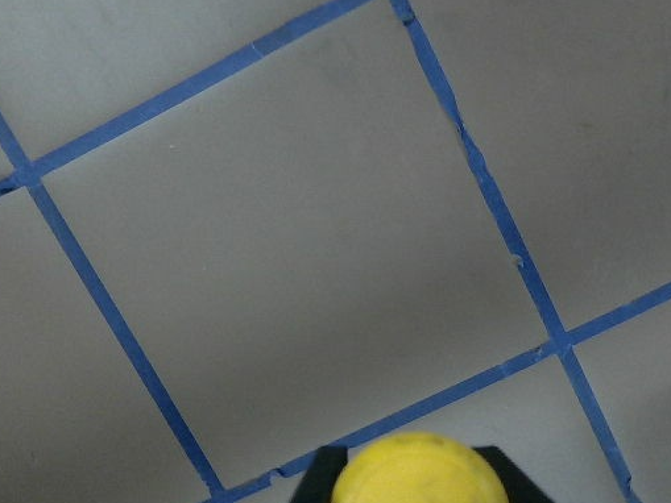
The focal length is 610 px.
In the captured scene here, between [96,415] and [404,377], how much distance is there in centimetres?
19.8

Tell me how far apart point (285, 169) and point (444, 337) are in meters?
0.143

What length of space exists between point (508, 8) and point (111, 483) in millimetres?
385

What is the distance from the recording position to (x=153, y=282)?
15.04 inches

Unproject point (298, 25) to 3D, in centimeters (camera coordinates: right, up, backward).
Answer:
(-2.1, 13.0, -35.2)

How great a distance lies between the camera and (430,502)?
0.404 feet

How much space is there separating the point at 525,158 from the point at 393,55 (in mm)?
98

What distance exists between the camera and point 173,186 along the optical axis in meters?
0.372

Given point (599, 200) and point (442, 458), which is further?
point (599, 200)

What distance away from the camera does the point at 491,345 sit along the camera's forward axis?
37.6cm

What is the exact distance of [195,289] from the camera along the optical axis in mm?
381

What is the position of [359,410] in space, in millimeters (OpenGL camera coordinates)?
(15, -101, -388)

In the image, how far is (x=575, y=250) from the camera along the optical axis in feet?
1.194

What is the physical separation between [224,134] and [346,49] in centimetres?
8.7

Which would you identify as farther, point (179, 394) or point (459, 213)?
point (179, 394)

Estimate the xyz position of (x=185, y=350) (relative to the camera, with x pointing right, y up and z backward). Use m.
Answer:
(-0.094, -0.063, -0.388)

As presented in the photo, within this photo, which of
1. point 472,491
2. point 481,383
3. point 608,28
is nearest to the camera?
point 472,491

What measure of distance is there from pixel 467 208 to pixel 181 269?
0.178 metres

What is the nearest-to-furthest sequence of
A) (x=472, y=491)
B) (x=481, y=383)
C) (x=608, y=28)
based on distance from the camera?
1. (x=472, y=491)
2. (x=608, y=28)
3. (x=481, y=383)

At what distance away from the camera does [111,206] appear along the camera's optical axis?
376 millimetres

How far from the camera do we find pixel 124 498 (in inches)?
15.99

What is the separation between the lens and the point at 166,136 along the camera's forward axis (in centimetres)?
36.7

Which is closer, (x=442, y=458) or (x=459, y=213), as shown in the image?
(x=442, y=458)
